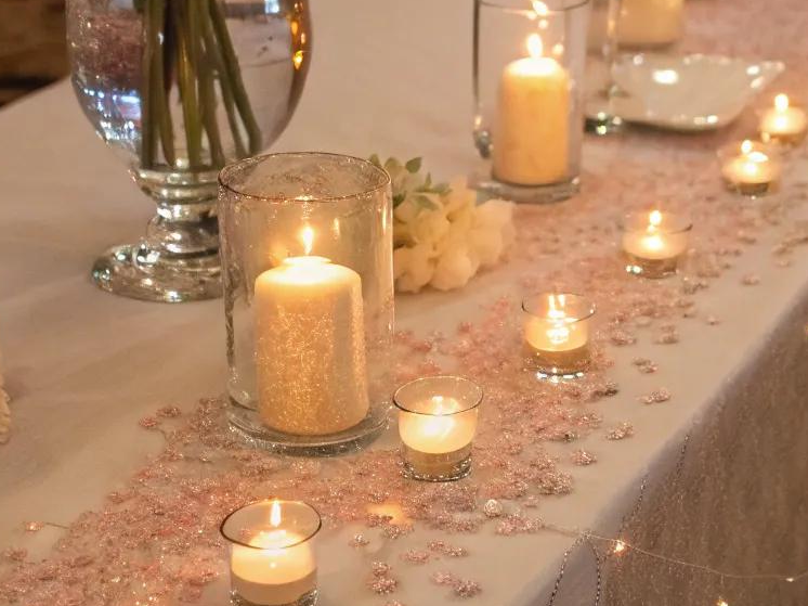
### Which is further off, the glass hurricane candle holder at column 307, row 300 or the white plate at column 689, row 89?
white plate

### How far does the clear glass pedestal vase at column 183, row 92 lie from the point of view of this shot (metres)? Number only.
1.67

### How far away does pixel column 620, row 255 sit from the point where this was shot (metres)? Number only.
1.76

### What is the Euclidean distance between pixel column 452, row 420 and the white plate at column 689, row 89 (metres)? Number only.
0.62

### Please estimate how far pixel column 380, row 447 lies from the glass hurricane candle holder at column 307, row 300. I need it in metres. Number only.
0.09

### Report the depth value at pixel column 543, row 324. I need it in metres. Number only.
1.60

